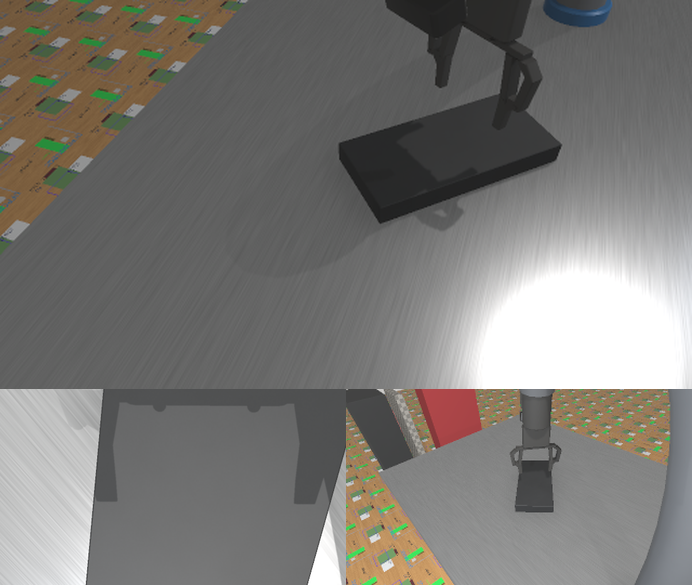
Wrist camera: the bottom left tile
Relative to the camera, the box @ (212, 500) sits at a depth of 0.158 m.
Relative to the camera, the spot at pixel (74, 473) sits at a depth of 0.187 m.
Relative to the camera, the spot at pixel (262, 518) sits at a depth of 0.158 m.
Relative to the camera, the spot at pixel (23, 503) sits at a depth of 0.194 m.
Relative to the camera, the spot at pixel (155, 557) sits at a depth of 0.167 m.
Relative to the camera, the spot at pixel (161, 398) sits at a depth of 0.151 m.
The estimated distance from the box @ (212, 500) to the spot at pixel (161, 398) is 0.045 m.
